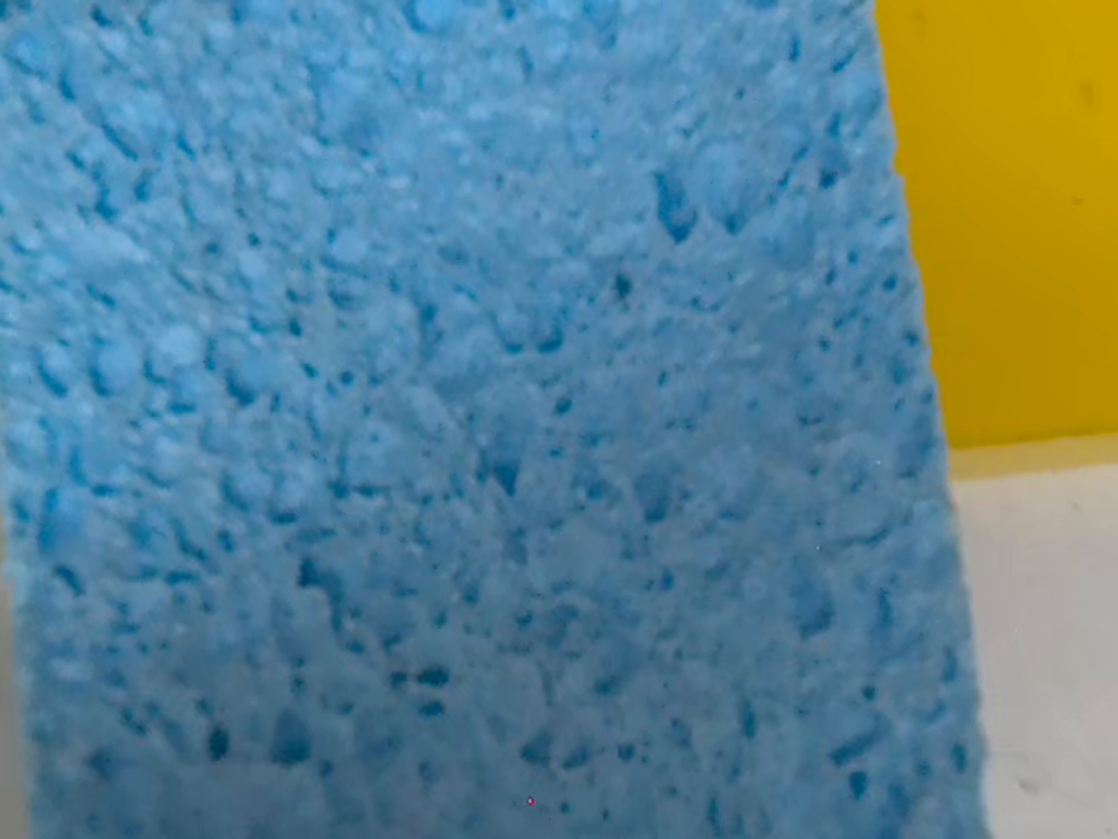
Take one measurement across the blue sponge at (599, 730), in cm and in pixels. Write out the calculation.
Actual size ≈ 7.3 cm
Endpoints: (33, 788), (974, 692)
Size in the image = sqrt((974 - 33)^2 + (788 - 692)^2) = 946 px
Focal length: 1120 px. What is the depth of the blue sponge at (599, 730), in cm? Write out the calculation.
Distance from the camera = focal length * actual size / size in the image = 1120 * 7.3 / 946 = 8.6 cm
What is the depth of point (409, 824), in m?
0.084
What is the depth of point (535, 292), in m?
0.091
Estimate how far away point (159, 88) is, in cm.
9.1
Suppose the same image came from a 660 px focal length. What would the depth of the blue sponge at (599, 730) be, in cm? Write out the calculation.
Distance from the camera = focal length * actual size / size in the image = 660 * 7.3 / 946 = 5.1 cm
